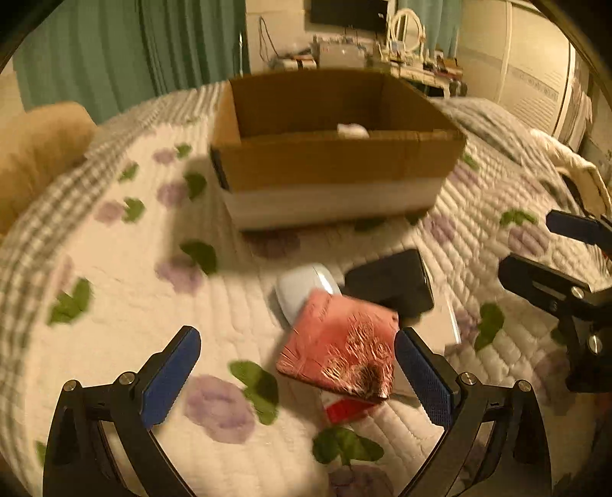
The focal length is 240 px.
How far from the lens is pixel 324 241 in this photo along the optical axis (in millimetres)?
230

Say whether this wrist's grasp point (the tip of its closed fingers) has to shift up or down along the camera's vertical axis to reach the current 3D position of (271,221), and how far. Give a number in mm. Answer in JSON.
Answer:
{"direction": "up", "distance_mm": 70}

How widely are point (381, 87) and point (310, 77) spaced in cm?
10.7

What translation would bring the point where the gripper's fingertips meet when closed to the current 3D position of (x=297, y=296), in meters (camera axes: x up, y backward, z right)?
(0.008, -0.045, 0.001)

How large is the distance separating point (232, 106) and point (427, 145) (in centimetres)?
22.7

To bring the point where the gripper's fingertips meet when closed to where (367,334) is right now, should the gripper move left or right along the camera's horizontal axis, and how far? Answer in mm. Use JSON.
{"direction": "right", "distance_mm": 44}

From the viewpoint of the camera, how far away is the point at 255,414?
0.118 meters

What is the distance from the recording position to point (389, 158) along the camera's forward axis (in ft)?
0.510

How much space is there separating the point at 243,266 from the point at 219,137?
11.1 cm

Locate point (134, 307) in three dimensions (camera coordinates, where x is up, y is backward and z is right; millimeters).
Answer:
(-32, -133, -112)

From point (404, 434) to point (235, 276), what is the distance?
0.600 ft

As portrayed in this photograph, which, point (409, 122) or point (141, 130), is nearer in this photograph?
point (409, 122)

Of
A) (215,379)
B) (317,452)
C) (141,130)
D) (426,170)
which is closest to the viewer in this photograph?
(317,452)

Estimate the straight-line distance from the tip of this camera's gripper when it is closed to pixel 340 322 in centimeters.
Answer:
3.1

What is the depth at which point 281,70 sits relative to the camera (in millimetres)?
225

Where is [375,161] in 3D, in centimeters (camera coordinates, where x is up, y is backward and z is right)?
(7.5, -15.7, 5.9)

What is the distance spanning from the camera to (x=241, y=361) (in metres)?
0.149

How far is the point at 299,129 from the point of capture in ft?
0.995

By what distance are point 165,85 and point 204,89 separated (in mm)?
1840

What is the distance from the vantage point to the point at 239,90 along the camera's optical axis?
234 mm

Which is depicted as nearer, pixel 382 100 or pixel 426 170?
pixel 426 170

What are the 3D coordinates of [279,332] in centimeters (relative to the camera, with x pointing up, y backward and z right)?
(-5.3, -17.2, -1.3)

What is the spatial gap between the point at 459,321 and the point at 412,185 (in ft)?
0.433

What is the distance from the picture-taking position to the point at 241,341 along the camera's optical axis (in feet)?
0.526

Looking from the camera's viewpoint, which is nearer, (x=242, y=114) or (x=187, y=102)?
(x=242, y=114)

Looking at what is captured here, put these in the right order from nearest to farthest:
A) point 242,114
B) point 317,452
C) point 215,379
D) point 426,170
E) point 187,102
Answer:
point 317,452
point 215,379
point 426,170
point 242,114
point 187,102

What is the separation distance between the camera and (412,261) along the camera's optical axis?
157 mm
